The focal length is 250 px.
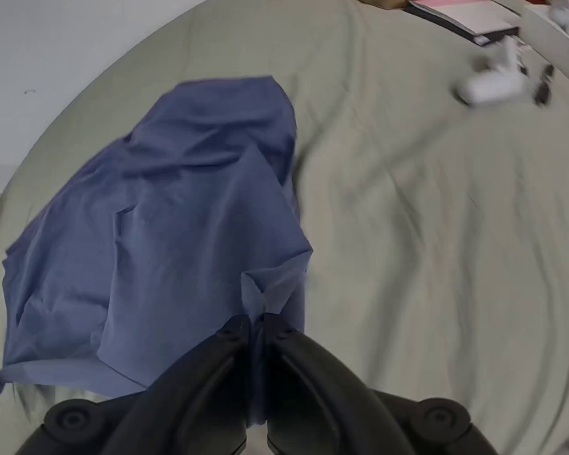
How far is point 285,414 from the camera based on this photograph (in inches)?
2.87

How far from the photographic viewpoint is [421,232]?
175 millimetres

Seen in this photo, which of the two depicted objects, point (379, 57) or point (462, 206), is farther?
point (379, 57)

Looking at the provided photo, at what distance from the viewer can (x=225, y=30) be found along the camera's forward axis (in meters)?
0.392

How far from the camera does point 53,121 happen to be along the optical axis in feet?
2.022

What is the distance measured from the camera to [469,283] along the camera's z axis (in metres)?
0.152

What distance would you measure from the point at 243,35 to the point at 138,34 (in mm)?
528

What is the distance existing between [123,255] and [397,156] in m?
0.275

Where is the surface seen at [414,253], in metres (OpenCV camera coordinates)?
(0.096, 0.019, 0.172)

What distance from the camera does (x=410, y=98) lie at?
21.9 cm

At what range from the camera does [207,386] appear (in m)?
0.061

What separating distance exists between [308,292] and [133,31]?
0.914 m

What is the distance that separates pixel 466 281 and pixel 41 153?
1012 millimetres

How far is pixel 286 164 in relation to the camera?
0.733 ft

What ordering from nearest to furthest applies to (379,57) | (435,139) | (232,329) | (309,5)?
(232,329), (435,139), (379,57), (309,5)

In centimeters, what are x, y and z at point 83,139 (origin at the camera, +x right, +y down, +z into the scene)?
(-42.9, -18.8, 40.5)

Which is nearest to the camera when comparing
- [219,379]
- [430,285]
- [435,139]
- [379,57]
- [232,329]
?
[219,379]

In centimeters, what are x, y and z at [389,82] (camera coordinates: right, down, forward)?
(12.0, -15.5, 23.3)

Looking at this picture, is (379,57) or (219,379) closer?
(219,379)

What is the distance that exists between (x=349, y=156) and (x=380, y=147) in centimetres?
3.0

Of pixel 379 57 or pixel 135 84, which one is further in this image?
pixel 135 84

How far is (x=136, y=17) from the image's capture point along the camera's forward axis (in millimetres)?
512

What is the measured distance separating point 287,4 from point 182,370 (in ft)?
1.924
